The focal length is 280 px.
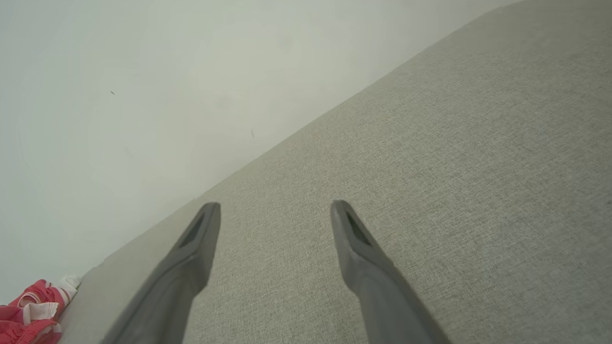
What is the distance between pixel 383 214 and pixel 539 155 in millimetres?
110

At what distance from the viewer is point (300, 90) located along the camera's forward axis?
61.6 cm

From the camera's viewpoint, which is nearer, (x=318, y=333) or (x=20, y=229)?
(x=318, y=333)

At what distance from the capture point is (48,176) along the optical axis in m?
0.65

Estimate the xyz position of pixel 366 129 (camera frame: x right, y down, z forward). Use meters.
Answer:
(0.070, -0.049, 0.337)

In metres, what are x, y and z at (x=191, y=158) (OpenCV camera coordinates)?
(-0.279, -0.034, 0.663)

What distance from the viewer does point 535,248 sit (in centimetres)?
16.0

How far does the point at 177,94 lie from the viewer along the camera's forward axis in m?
0.59

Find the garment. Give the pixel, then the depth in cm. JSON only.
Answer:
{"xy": [1, 339], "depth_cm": 31.2}

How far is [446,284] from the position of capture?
6.63 inches

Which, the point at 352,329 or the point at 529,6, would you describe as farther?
the point at 529,6

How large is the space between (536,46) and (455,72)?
7.2 centimetres

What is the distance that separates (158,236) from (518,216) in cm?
47.4

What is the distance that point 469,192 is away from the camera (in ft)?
0.67

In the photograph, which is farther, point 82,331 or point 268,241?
point 82,331

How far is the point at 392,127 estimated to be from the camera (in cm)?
31.1

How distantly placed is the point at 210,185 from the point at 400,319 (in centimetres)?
69.2

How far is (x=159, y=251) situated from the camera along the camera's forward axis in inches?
15.25
